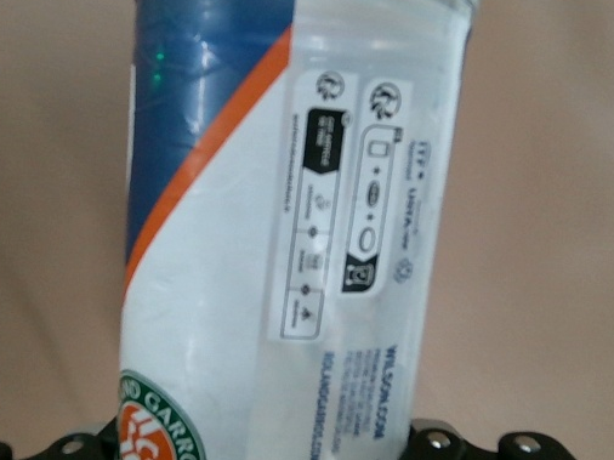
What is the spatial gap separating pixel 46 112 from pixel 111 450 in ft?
0.746

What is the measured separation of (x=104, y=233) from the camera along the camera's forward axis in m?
0.281

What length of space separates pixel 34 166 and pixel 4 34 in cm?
8.2

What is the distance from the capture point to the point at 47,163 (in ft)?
0.904

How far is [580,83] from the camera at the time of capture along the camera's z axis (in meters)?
0.293

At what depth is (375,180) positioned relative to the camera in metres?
0.089

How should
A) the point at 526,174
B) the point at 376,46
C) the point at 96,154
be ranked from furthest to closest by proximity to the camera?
the point at 526,174 → the point at 96,154 → the point at 376,46

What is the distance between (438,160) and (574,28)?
264 millimetres

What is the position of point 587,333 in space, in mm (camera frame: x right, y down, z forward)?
(179, 66, 303)

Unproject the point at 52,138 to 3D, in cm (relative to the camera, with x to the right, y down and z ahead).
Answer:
(-15.3, -5.5, 27.6)

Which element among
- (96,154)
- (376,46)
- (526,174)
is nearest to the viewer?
(376,46)

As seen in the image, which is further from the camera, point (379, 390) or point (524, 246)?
point (524, 246)

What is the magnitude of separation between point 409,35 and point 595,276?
0.280 metres

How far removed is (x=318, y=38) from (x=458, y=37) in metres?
0.031

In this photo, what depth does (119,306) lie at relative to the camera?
28.2cm

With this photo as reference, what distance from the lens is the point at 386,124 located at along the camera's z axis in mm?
87

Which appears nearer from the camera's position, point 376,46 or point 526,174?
point 376,46

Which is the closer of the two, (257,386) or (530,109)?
(257,386)

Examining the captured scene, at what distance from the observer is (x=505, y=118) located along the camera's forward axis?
11.48 inches

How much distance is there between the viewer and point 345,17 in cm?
8.1

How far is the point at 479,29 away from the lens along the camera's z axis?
287 millimetres

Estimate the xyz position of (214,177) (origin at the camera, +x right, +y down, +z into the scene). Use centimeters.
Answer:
(-1.7, -0.9, 8.5)

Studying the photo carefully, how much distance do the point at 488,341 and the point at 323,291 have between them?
0.800ft
